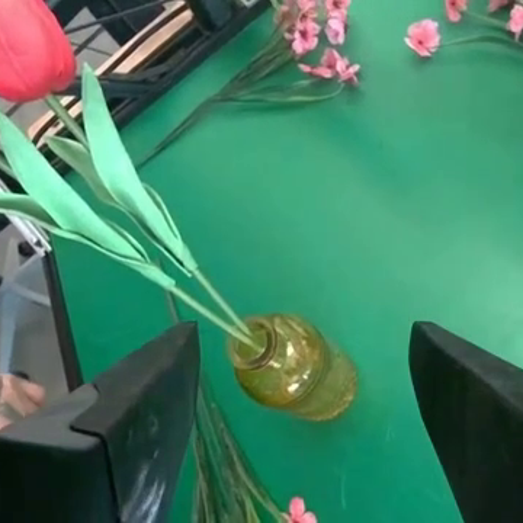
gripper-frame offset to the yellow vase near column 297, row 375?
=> 0.010 metres right, 0.114 metres down, 0.156 metres forward
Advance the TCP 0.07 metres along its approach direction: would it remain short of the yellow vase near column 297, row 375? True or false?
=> true
